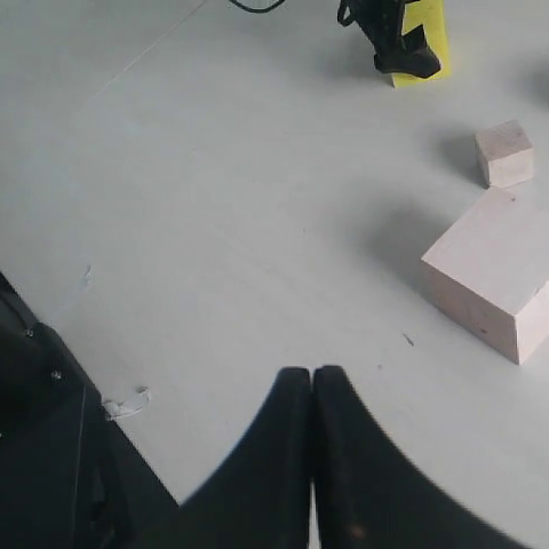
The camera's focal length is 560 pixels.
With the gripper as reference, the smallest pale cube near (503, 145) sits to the right.
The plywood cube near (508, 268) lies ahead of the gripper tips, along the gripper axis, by 0.25 m.
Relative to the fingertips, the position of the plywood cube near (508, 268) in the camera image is higher.
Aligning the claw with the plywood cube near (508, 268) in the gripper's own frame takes 0.14 m right and 0.07 m down.
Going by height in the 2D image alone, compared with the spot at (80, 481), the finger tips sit higher.
